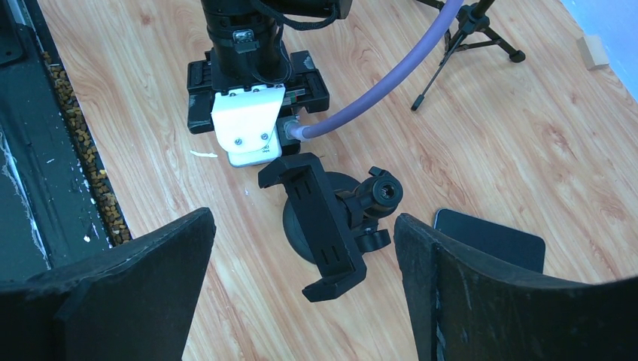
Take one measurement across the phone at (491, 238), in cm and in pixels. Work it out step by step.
True span ≈ 14.7 cm
Endpoints: (434, 220), (544, 256)
Span in the image = √((544 − 434)² + (256 − 220)²) = 116 px
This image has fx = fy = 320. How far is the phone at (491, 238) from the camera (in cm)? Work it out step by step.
Distance = focal length × true span / span in the image = 320 × 14.7 / 116 = 40.6 cm
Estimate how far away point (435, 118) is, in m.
0.44
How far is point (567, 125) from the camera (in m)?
0.45
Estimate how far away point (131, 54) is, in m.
0.42
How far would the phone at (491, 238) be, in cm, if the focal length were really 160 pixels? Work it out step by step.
Distance = focal length × true span / span in the image = 160 × 14.7 / 116 = 20.3 cm
